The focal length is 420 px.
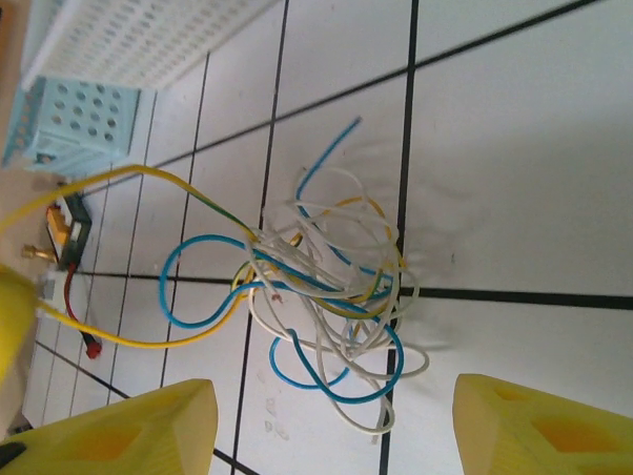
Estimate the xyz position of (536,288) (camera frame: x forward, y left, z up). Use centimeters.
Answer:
(13.3, -7.2, -1.7)

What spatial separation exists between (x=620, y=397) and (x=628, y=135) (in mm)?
77

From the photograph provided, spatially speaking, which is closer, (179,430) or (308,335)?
(179,430)

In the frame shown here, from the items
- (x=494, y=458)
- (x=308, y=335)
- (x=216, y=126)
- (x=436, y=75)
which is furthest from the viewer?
(x=216, y=126)

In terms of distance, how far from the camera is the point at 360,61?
0.21 m

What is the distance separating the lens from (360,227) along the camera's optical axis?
0.19m

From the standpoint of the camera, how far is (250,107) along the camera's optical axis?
0.920 ft

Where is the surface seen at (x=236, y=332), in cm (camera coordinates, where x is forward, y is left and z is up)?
(24.8, 4.8, -5.7)

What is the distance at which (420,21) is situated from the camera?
0.617 feet

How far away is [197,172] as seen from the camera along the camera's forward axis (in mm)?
320

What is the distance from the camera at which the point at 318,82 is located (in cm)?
23.3

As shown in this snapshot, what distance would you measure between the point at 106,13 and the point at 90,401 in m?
0.34

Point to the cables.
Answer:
(324, 295)

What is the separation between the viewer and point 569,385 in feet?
0.40

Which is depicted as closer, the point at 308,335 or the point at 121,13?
the point at 308,335

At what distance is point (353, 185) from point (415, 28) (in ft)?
0.25

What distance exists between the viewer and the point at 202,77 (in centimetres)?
34.3

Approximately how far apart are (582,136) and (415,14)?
0.10m
